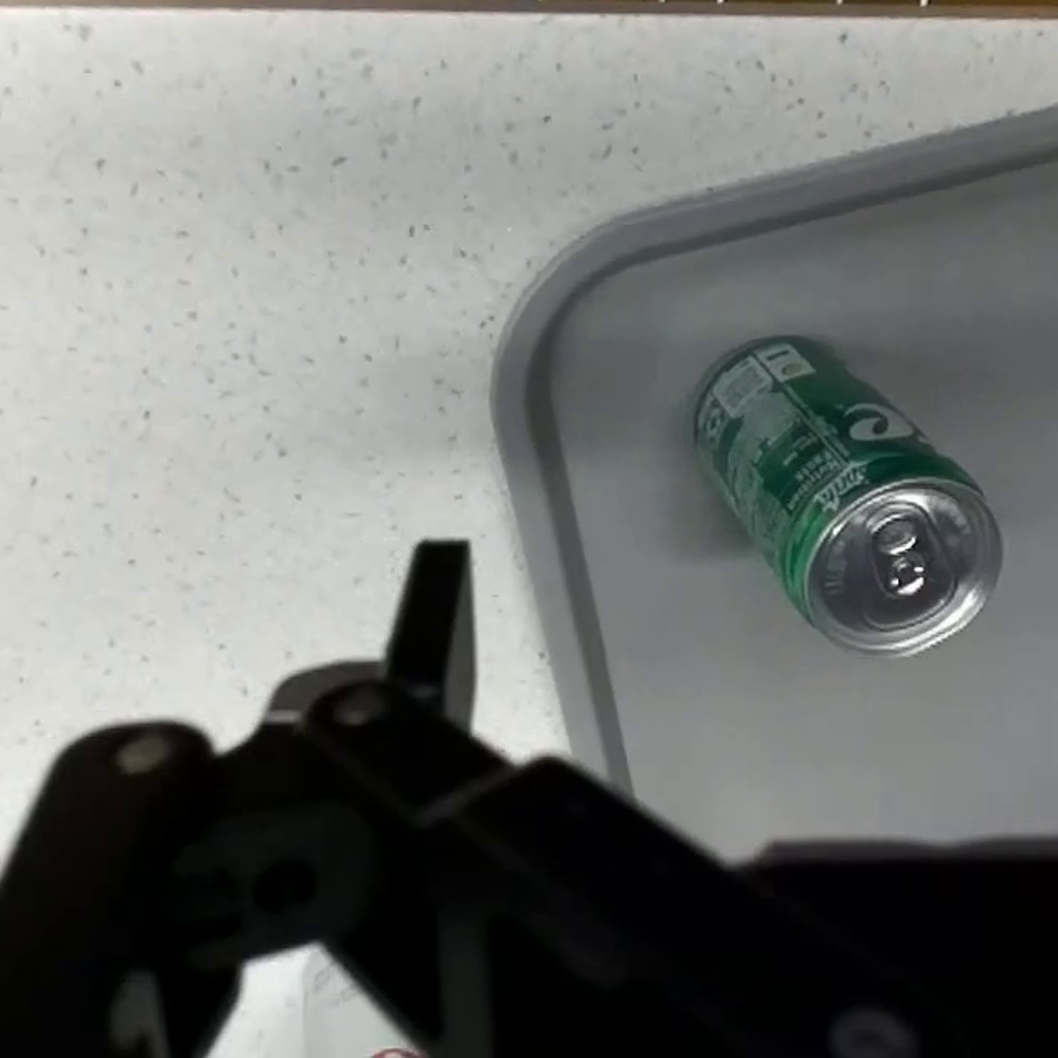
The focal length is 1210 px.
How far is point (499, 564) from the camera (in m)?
0.414
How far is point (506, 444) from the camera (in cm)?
37.7
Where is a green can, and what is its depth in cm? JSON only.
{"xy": [867, 519], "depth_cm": 30.6}
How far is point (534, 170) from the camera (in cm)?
35.7
